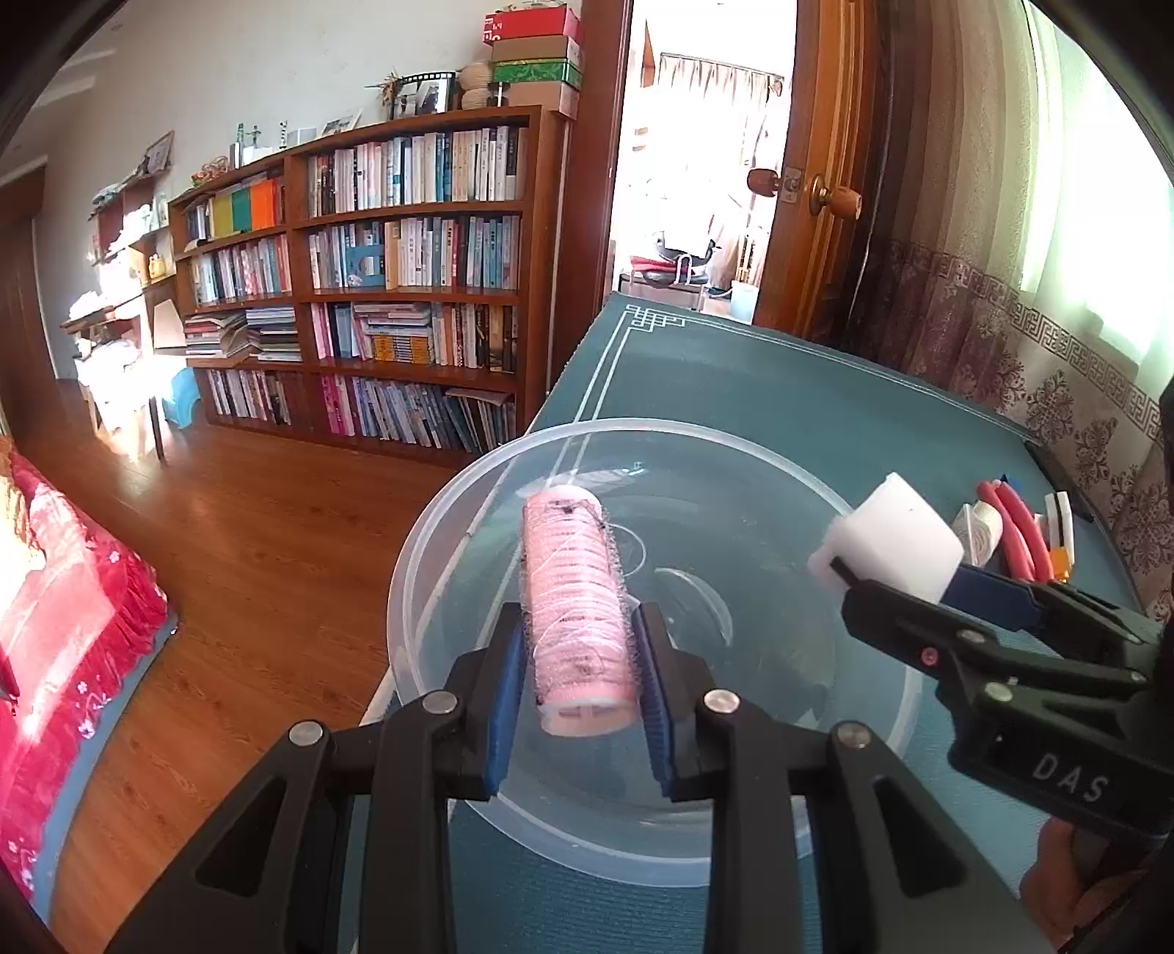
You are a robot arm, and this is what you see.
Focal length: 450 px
Q: Project the centers of the sponge and the pink hair roller onto the image's horizontal axis. Which end of the resulting interval, right or left, comes from the pink hair roller?
A: left
Q: To centre the sponge in view, should the wrist camera pan left or right?
A: right
